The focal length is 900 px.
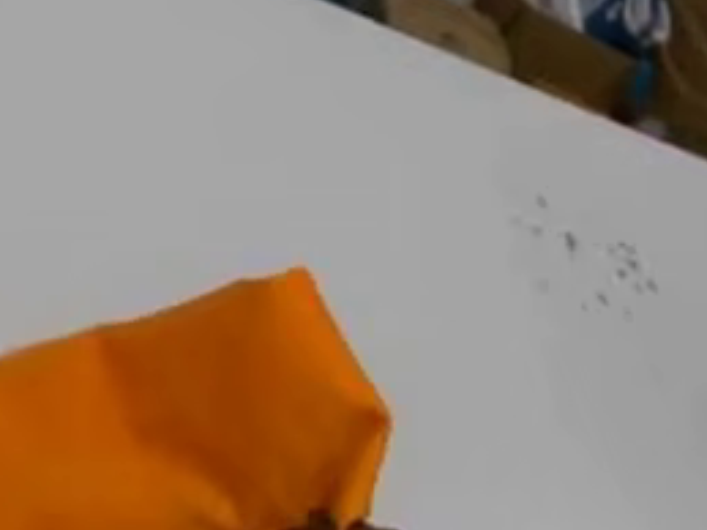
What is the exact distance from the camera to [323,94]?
51.9 centimetres

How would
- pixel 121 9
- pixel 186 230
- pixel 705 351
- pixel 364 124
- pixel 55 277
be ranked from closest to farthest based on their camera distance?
pixel 55 277, pixel 186 230, pixel 121 9, pixel 364 124, pixel 705 351

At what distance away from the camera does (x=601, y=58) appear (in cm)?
210.6

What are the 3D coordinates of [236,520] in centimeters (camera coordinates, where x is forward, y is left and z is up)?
(27.8, 3.7, -8.1)

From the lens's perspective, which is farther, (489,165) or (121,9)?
(489,165)

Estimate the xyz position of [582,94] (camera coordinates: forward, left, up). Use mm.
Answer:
(2171, -533, 396)

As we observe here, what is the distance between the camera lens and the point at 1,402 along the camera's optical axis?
0.901 ft

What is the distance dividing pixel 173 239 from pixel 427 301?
0.140m

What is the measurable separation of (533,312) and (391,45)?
0.205 meters

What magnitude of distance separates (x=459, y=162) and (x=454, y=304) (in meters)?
0.118

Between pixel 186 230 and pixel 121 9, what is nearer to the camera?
pixel 186 230

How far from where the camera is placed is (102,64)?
1.417 ft

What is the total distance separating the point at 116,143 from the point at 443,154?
0.219 metres

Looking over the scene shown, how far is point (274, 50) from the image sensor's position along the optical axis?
51.8 cm

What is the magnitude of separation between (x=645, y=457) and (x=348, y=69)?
0.280 metres

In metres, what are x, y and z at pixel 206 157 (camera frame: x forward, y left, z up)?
(0.434, 0.072, 0.052)

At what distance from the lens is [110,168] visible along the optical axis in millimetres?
395

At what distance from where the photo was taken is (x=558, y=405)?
1.550 ft

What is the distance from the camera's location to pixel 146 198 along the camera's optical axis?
39.6 centimetres

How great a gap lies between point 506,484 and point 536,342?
102mm

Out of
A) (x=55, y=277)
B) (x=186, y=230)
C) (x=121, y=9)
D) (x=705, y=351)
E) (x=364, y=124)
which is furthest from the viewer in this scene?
(x=705, y=351)

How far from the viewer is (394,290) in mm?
454

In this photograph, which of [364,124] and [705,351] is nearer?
[364,124]
